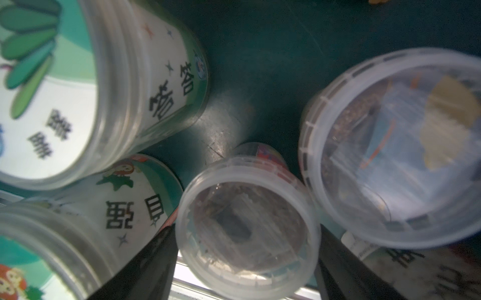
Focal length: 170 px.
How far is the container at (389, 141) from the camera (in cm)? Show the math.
Real size ~ 6.9 cm
Edge pixels: (389, 53), (389, 246)
Apparent size = 246 - 53 = 193 px
Depth = focal length * real size / apparent size = 170 * 6.9 / 193 = 6.1 cm
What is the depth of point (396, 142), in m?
0.066
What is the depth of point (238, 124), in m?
0.135
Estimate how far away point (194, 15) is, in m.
0.121
